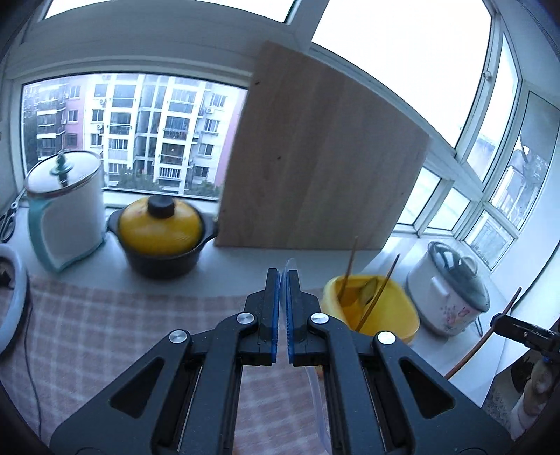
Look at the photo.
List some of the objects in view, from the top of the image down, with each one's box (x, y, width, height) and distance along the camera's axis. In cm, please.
wooden board: [215, 43, 214, 206], 42.0 cm
yellow lidded black pot: [107, 195, 110, 84], 28.5 cm
white rice cooker: [406, 242, 84, 94], 35.8 cm
yellow plastic container: [320, 275, 100, 68], 28.3 cm

